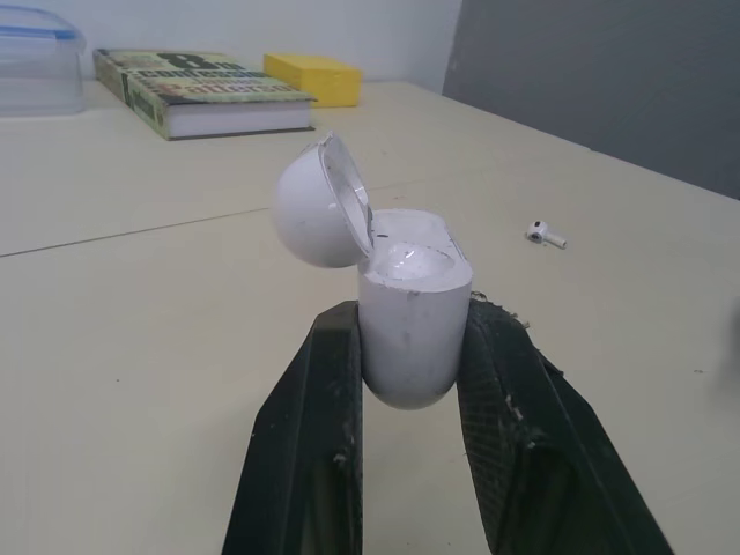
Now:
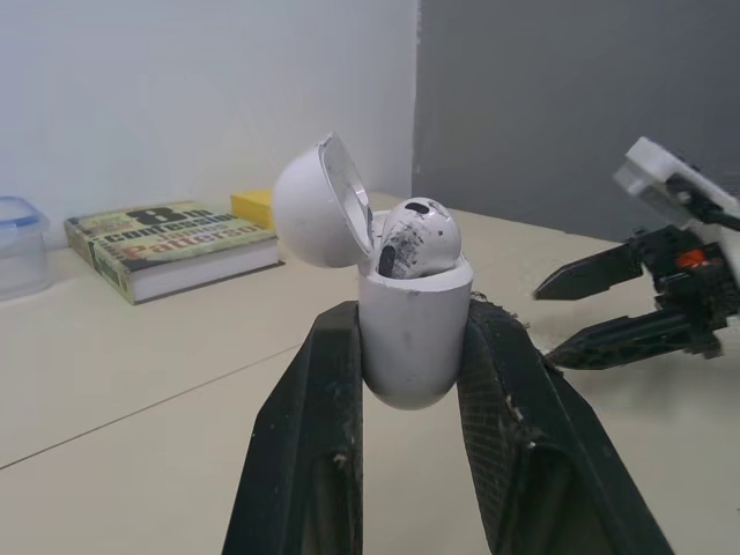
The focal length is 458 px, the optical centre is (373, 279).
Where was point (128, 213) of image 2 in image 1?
[159, 54]
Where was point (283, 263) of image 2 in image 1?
[313, 128]
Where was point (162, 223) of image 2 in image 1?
[194, 69]
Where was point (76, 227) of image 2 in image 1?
[107, 58]
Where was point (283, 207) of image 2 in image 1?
moved
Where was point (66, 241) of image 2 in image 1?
[94, 72]
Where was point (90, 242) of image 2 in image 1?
[124, 73]
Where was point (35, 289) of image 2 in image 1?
[69, 111]
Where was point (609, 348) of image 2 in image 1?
moved
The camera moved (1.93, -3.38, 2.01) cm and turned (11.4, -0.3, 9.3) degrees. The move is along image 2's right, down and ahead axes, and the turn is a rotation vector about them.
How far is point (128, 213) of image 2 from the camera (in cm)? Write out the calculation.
In image 1: (159, 54)
Lens distortion: small
Without the rotation = (159, 54) rotated by (-11.4, 0.3, -9.3) degrees = (151, 192)
Shift in x = 151 − 128 = 23 px
Pixels from centre = 151 − 373 = -222 px
Depth = (focal length × move right − pixels from centre × move ahead) / shift = (458 × 1.93 − (-222) × 2.01) / 23 = (883.94 − (-446.22)) / 23 = 1330.16 / 23 = 57.8 cm
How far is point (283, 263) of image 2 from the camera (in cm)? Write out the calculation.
In image 1: (313, 128)
Lens distortion: small
Without the rotation = (313, 128) rotated by (-11.4, 0.3, -9.3) degrees = (302, 235)
Shift in y = 235 − 263 = -28 px
Pixels from centre = 235 − 279 = -44 px
Depth = (focal length × move down − pixels from centre × move ahead) / shift = (458 × (-3.38) − (-44) × 2.01) / (-28) = (-1548.04 − (-88.44)) / (-28) = -1459.6 / (-28) = 52.1 cm
